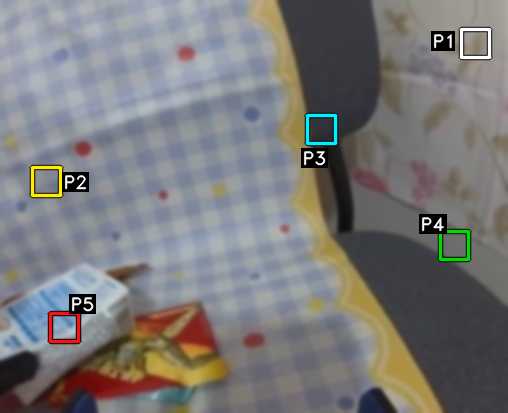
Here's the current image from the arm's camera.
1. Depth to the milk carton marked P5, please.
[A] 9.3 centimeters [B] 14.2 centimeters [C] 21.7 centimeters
C
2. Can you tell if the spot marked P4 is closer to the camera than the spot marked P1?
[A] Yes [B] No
B
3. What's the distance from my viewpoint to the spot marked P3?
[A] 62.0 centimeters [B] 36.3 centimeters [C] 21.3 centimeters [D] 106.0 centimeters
B
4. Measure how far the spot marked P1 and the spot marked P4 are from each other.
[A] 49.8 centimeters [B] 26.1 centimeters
B
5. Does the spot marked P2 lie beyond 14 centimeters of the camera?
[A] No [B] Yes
B
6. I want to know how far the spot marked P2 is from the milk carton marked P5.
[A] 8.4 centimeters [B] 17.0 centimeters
B
